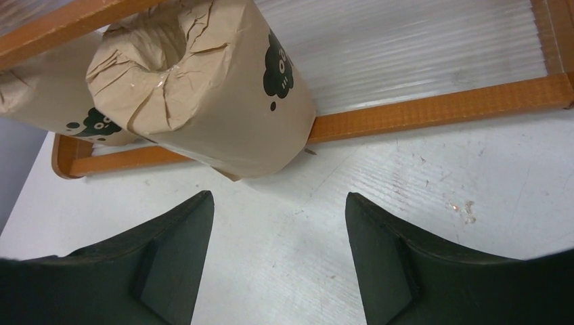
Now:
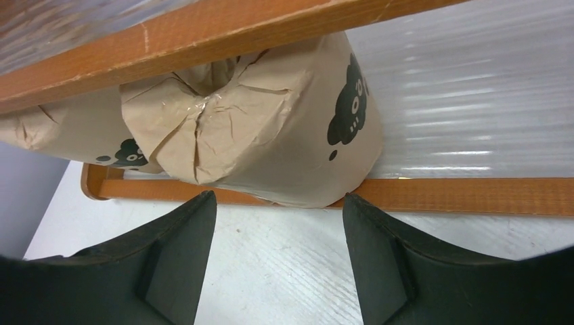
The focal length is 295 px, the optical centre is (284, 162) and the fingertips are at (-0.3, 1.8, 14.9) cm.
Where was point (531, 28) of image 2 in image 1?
out of view
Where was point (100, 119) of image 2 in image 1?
[69, 87]
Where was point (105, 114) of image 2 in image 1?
[74, 83]
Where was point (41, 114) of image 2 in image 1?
[17, 81]
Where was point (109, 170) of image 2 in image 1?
[78, 149]
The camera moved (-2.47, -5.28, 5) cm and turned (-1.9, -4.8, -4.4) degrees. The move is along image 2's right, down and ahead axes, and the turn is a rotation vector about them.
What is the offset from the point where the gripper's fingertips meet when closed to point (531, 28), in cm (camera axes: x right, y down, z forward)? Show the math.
Same point in image 1: out of view, so can't triangulate
Depth by eye ~ 18.5 cm
Right of the camera ~ 15.7 cm
Down from the camera ~ -8.5 cm
From the fingertips = (right, down, depth) - fingertips = (15.7, -8.5, 18.5) - (-0.3, 1.8, 14.9) = (16.0, -10.3, 3.6) cm
Would the fingertips close on that exact spot? no
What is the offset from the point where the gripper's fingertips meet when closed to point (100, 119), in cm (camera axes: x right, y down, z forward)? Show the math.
Same point in image 1: (69, 87)
Lens distortion: small
With the camera's turn undone = (69, 87) rotated by (1.9, 4.8, 4.4) degrees = (109, 66)
Disparity in y = 66 - 119 = -53 px
Pixels from centre = 66 - 162 = -96 px
Depth = (focal length * move down - pixels from centre * move ahead) / disparity = (295 * (-5.28) - (-96) * 5) / (-53) = (-1557.6 - (-480)) / (-53) = -1077.6 / (-53) = 20.3 cm
Right of the camera ~ -12.8 cm
Down from the camera ~ -3.0 cm
From the fingertips = (right, down, depth) - fingertips = (-12.8, -3.0, 20.3) - (-0.3, 1.8, 14.9) = (-12.5, -4.8, 5.4) cm
Would the fingertips close on that exact spot? no
